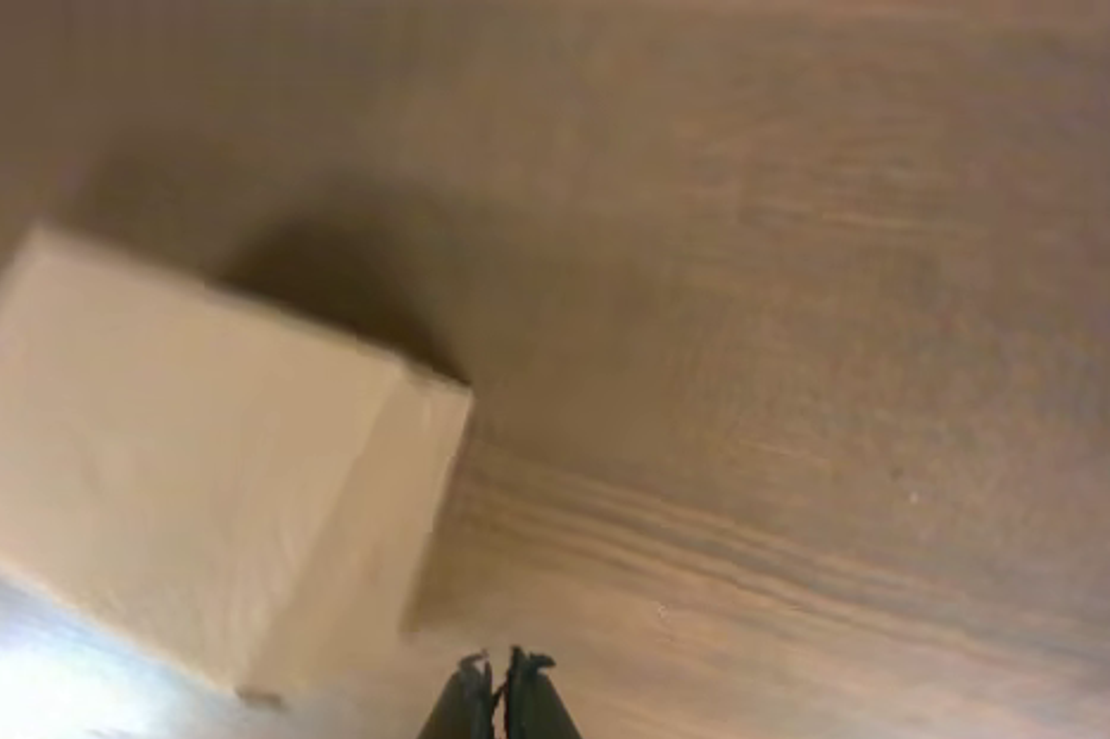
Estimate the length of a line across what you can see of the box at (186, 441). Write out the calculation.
Physical size ≈ 13.9 cm
Opposite edges: (100, 622), (253, 303)
Size in the image = sqrt((253 - 100)^2 + (622 - 303)^2) = 354 px
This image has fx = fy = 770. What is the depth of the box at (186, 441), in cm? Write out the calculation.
Depth = focal length * physical size / size in the image = 770 * 13.9 / 354 = 30.2 cm
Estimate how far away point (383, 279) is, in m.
0.417
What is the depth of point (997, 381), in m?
0.332
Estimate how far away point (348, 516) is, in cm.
30.5
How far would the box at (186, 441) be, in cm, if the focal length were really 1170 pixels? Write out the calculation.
Depth = focal length * physical size / size in the image = 1170 * 13.9 / 354 = 45.9 cm
